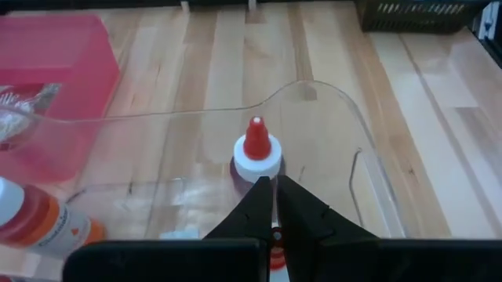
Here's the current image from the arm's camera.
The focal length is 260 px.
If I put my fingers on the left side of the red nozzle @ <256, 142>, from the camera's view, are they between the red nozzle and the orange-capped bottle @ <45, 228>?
yes
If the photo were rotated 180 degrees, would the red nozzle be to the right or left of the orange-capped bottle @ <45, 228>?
left
